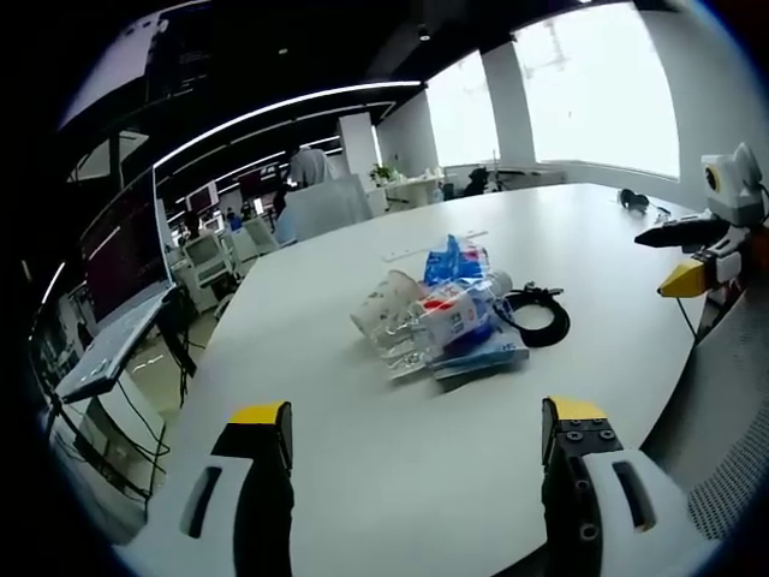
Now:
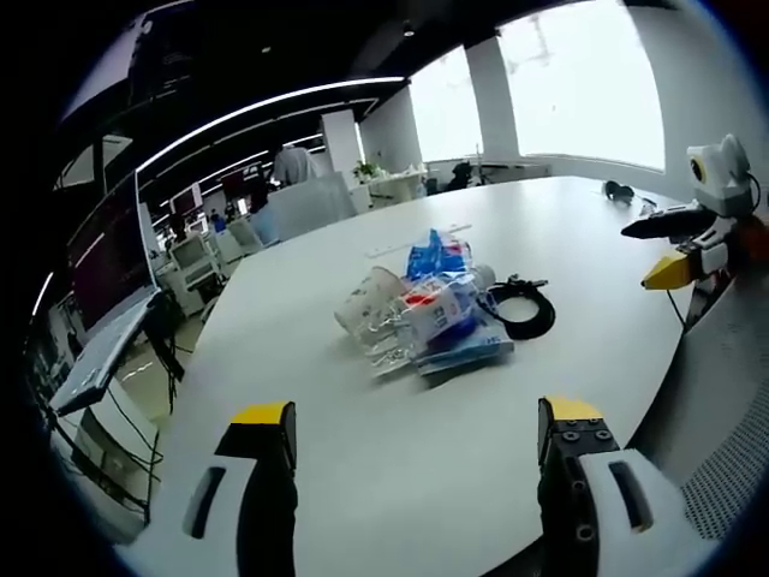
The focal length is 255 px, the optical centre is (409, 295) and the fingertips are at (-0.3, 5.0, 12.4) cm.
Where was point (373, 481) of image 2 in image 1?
[383, 483]
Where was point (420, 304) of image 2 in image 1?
[438, 309]
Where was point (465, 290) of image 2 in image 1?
[483, 296]
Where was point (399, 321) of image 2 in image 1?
[416, 325]
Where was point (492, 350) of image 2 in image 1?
[506, 357]
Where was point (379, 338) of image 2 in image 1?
[396, 341]
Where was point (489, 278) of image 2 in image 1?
[506, 285]
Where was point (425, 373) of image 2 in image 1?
[441, 377]
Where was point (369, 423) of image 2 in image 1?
[383, 425]
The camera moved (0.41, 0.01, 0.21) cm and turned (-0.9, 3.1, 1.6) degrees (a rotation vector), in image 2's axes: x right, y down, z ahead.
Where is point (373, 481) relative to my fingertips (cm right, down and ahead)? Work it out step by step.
Match in image 1: (383, 483)
Lens distortion: too large to triangulate
Depth ≈ 16.3 cm
Right of the camera ≈ -2.9 cm
Down from the camera ≈ 14.9 cm
Offset = (right, down, depth) − fingertips = (-2.9, 14.9, 16.3) − (-0.3, 5.0, 12.4) = (-2.6, 9.9, 3.9) cm
Between the fingers? no
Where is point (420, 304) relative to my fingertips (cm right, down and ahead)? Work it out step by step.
Match in image 1: (438, 309)
Lens distortion: small
Corrected for the turn = (438, 309) rotated by (0.9, -3.1, -1.6) degrees = (424, 304)
Disparity in x = 424 − 420 = 4 px, too small to triangulate
Depth ≈ 26.2 cm
Right of the camera = (x − centre x) × depth / focal length = (420 − 409) × 26.2 / 255 = 1.1 cm
Down from the camera = (y − centre y) × depth / focal length = (304 − 295) × 26.2 / 255 = 0.9 cm
Offset = (right, down, depth) − fingertips = (1.1, 0.9, 26.2) − (-0.3, 5.0, 12.4) = (1.4, -4.1, 13.8) cm
Between the fingers? no
